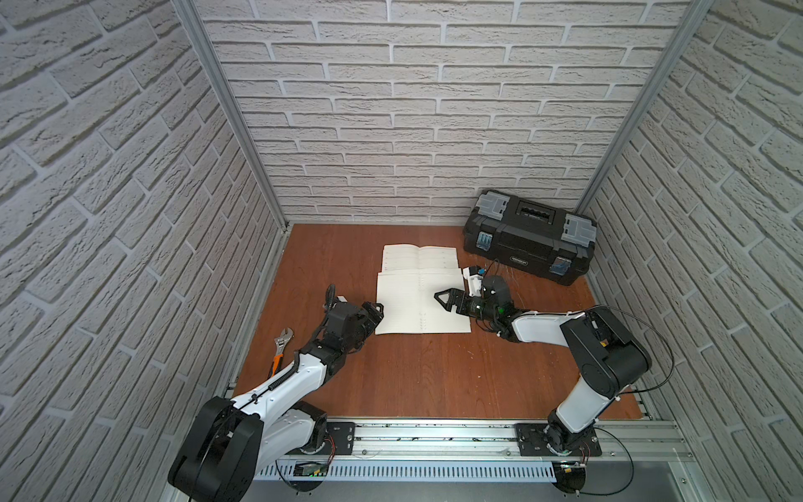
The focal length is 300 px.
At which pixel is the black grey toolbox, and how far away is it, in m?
(549, 243), 0.957 m
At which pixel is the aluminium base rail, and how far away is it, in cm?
(502, 435), 77.1 cm
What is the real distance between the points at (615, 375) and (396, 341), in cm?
58.9
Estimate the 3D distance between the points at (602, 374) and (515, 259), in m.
0.60
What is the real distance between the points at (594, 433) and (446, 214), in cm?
83.9
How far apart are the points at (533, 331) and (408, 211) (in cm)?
73.3
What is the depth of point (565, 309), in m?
0.99
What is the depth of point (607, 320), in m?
0.52
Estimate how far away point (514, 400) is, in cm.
81.9
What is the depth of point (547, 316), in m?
0.62
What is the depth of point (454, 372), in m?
0.86
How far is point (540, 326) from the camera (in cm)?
61.5
